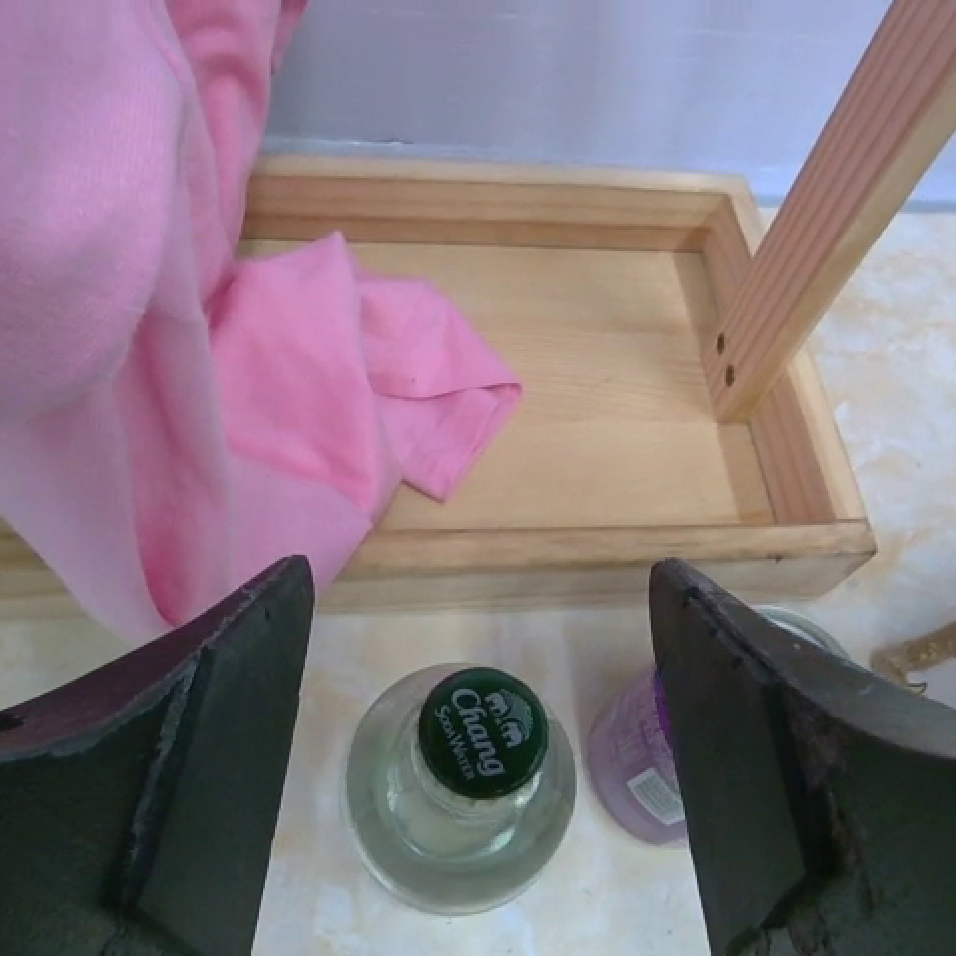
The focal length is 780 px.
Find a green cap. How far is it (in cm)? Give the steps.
Pixel: (462, 767)
Opposite edges: (484, 667), (484, 799)
Apparent size = 799 − 667 = 132 px
True size ≈ 2.6 cm
Distance from the camera = focal length × true size / apparent size = 780 × 2.6 / 132 = 15.4 cm
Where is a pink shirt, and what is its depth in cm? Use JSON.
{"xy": [66, 256], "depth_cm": 8.2}
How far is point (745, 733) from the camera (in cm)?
9.4
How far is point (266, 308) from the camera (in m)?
0.332
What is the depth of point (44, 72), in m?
0.081
